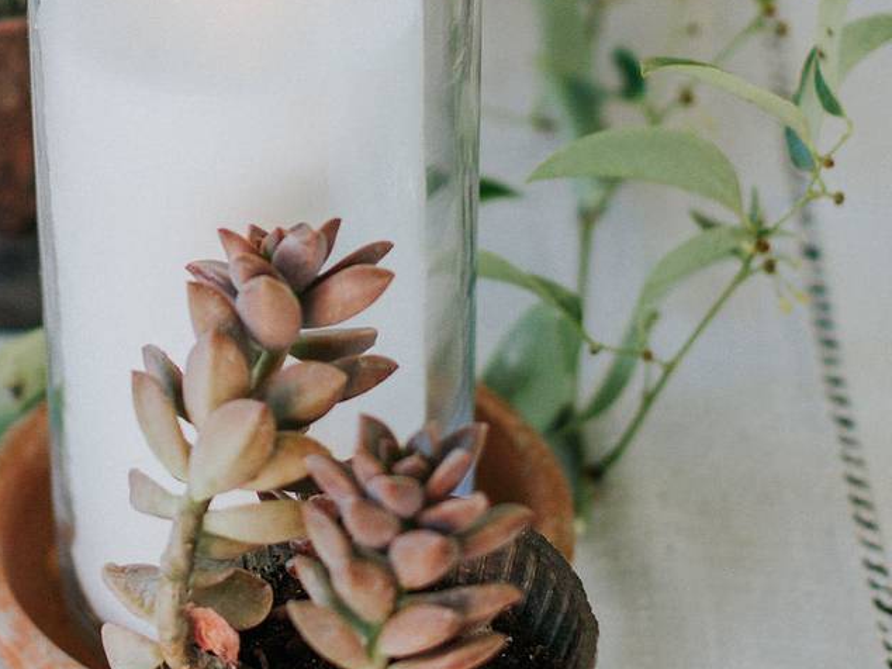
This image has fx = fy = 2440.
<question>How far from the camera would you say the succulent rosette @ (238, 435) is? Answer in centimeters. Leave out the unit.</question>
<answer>51.0</answer>
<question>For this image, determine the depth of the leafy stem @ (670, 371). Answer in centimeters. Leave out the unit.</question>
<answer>68.5</answer>
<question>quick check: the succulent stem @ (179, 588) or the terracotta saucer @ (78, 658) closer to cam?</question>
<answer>succulent stem</answer>
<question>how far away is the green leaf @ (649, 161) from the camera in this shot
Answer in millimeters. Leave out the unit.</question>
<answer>628</answer>
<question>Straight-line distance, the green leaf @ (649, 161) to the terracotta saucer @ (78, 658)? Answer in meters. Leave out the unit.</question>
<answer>0.204</answer>
